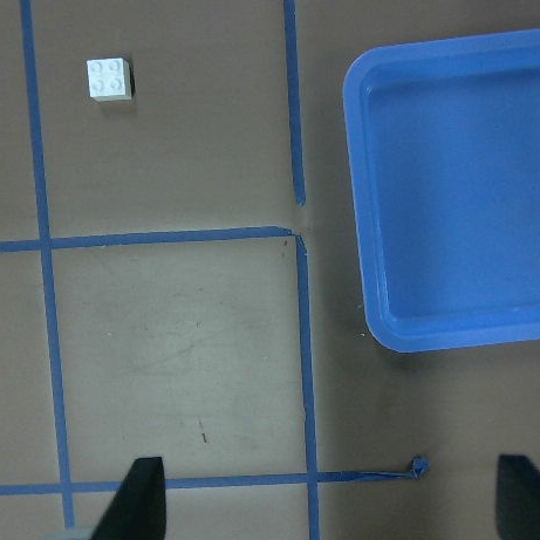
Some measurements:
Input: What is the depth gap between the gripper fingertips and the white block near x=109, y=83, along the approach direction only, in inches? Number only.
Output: 13.5
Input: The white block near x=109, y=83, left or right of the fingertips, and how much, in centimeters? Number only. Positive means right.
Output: -17.4
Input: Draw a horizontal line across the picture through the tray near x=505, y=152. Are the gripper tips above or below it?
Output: below
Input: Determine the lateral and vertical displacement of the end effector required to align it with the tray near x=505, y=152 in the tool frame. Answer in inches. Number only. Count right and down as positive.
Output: [7.2, -4.9]
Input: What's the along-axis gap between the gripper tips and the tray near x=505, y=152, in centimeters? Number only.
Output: 34.8
